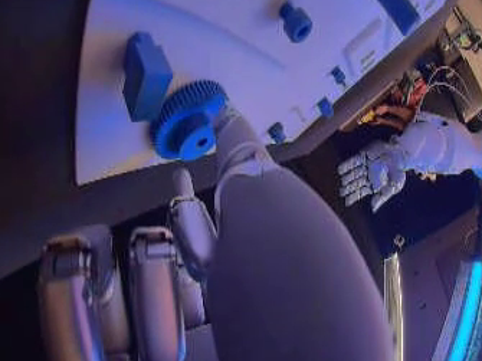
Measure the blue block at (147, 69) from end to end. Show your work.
True span ≈ 3.0 cm
Opposite edges: (147, 33), (147, 121)
Span in the image = 121 − 33 = 88 px
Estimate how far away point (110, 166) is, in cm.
12.3
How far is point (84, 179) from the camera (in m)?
0.113
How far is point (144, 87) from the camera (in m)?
0.060
